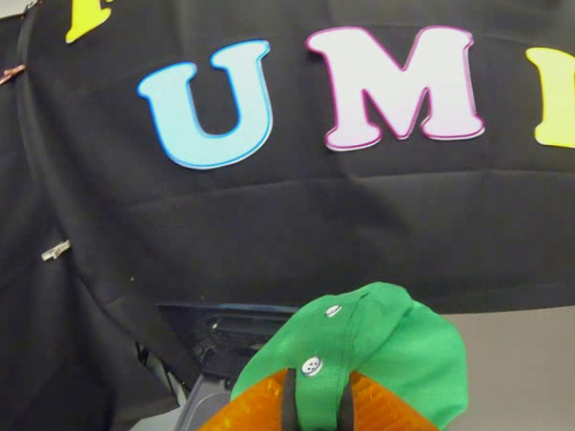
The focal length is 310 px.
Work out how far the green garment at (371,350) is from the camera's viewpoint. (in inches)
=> Roughly 5.1 inches from the viewpoint.
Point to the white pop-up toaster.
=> I'd need a view that shows the white pop-up toaster, and this one doesn't.
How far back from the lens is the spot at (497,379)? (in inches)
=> About 7.8 inches from the camera.
